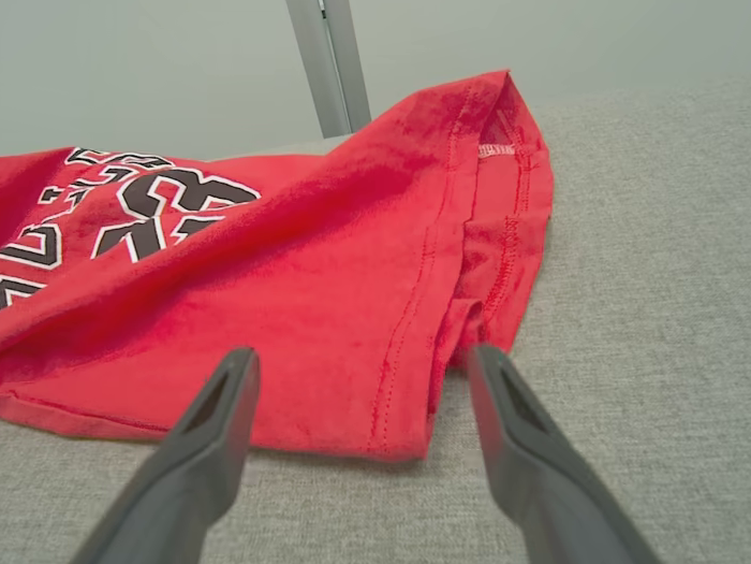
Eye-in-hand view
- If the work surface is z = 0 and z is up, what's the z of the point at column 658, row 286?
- 0 inches.
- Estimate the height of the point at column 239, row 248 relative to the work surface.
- 1 inch.
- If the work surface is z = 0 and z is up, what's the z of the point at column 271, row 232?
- 1 inch.
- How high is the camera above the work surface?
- 6 inches.
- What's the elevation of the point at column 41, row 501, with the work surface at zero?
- 0 inches.
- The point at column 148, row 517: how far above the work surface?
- 4 inches.
